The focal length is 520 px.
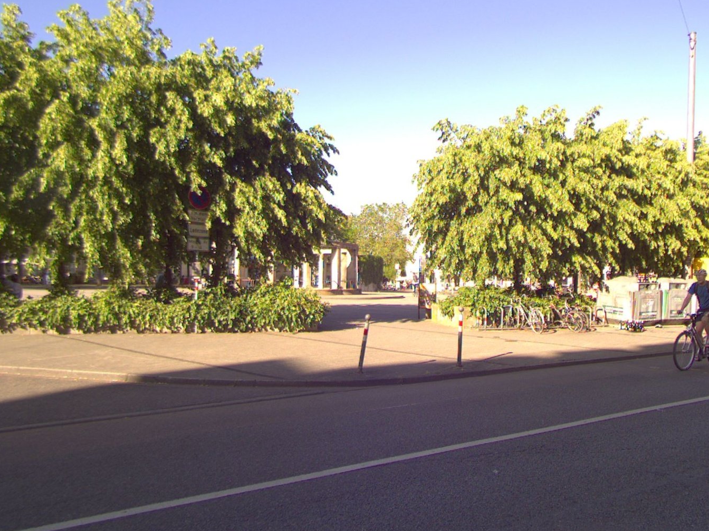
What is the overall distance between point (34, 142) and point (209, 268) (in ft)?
16.7

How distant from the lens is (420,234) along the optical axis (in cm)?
1698

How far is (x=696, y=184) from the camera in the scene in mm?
18726

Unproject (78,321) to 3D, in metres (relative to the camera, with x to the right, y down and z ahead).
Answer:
(-6.82, 1.34, 13.36)

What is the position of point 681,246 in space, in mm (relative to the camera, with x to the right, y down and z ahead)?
(11625, -662, 17738)

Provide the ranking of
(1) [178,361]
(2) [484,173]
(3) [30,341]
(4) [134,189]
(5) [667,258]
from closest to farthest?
(1) [178,361] < (3) [30,341] < (4) [134,189] < (2) [484,173] < (5) [667,258]

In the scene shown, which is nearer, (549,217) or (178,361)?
(178,361)

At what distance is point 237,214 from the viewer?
13622 millimetres

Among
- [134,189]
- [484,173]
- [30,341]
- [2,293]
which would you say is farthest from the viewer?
[484,173]

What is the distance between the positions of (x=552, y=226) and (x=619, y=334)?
161 inches

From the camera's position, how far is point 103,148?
39.6ft

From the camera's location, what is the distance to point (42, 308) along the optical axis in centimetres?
1314

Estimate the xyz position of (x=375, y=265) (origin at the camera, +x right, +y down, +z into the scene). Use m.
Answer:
(3.08, 0.03, 74.06)

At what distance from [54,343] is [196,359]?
3.56m

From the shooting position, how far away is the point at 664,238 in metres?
18.2

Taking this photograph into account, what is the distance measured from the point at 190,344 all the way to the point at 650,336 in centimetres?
1174

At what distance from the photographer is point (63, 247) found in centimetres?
1309

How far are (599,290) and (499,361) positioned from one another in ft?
31.5

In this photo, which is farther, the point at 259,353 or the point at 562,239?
the point at 562,239

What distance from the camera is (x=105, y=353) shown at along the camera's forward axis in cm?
1005

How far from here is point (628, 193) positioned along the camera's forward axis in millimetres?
17642

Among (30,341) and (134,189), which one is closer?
(30,341)

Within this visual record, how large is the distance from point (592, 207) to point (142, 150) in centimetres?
1316
